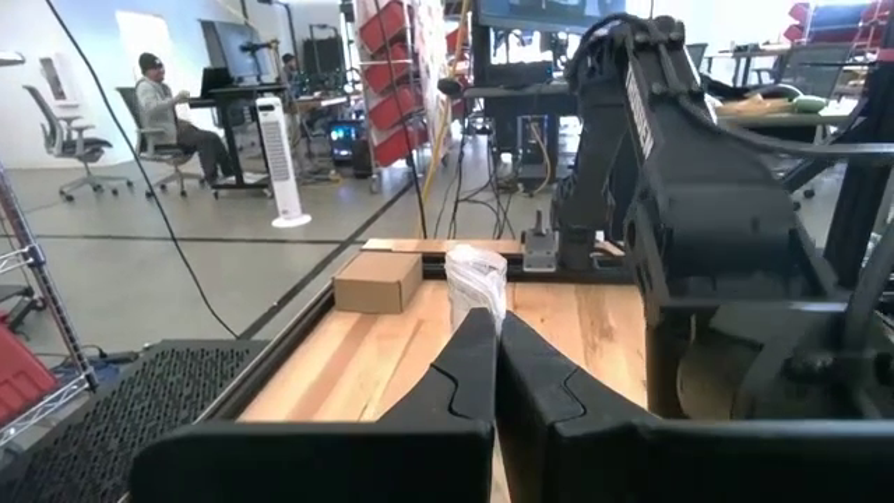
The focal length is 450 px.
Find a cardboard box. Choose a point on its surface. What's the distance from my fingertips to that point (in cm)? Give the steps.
Where the fingertips would meet: pixel (492, 334), depth ≈ 11.0 cm
Cardboard box: pixel (377, 281), depth ≈ 64.2 cm
Forward = object depth - fingertip depth = 64.2 - 11.0 = 53.2 cm
Right of the fingertips ≈ -11.3 cm
Down from the fingertips ≈ 1.8 cm
Total distance = √(forward² + right² + down²) = √(53.2² + (-11.3)² + 1.8²) = 54.4 cm
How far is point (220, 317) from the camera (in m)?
2.173
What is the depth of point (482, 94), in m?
1.045
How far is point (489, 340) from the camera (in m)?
0.085
